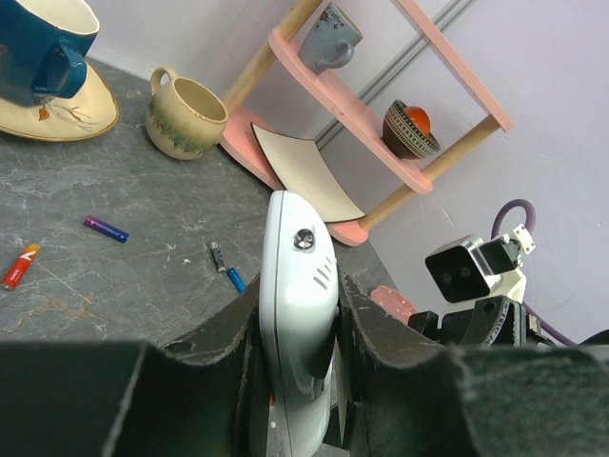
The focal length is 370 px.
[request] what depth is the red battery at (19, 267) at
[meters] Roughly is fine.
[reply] I'd say 0.30 m.
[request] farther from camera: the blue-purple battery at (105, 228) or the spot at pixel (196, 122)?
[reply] The farther one is the spot at pixel (196, 122).
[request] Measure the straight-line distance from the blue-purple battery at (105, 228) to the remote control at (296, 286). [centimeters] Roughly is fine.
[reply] About 34 cm.
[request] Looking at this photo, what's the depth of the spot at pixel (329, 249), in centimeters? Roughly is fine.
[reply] Approximately 12 cm.
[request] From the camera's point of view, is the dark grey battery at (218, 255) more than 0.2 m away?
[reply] Yes
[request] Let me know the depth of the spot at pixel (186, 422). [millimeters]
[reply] That's 52 mm.
